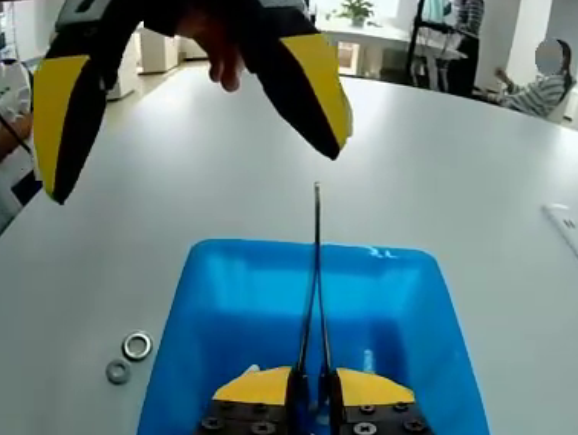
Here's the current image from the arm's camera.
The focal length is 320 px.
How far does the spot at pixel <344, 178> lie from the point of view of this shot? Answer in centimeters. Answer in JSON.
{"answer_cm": 31.0}
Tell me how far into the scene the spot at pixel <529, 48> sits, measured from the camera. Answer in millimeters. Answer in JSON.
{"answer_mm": 2723}
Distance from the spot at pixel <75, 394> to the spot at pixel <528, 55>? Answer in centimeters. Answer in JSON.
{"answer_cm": 452.1}
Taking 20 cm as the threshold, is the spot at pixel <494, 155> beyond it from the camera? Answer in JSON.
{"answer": true}
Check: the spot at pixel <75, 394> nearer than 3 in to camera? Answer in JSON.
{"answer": false}
